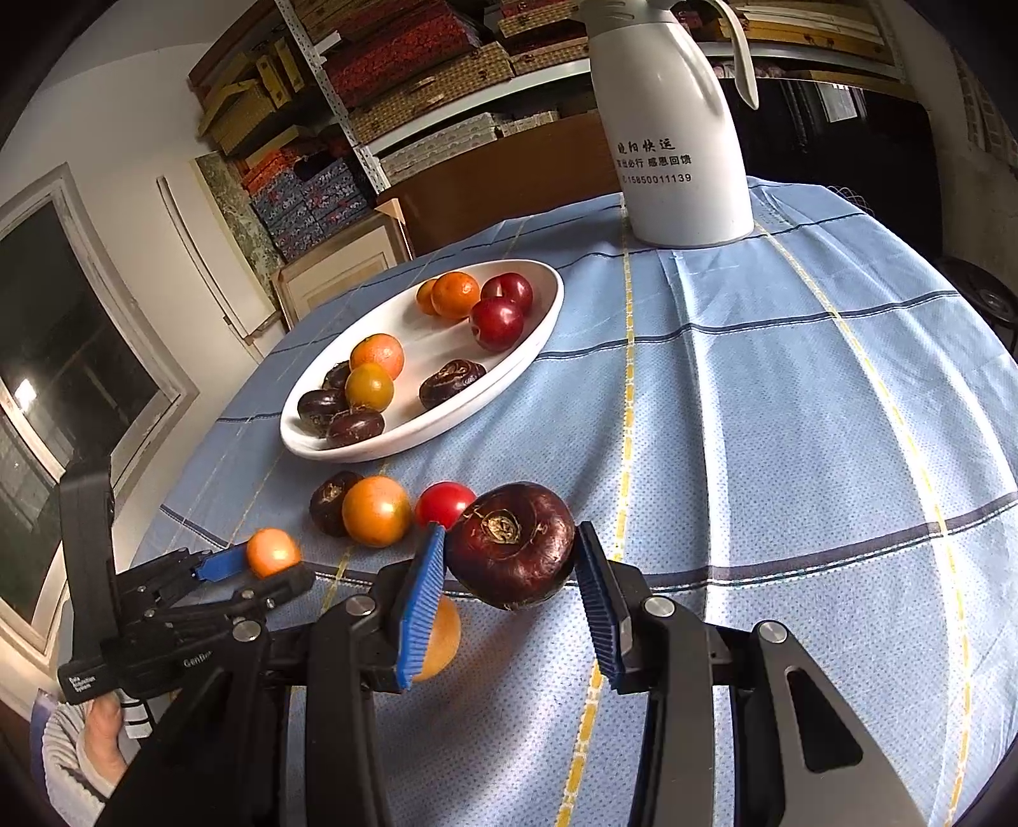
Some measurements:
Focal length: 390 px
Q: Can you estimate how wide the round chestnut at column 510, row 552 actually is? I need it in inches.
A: 1.6 in
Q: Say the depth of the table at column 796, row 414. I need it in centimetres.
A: 15.9 cm
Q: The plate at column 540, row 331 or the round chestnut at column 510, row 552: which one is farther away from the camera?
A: the plate
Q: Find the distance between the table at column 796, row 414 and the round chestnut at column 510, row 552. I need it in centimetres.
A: 15.8 cm
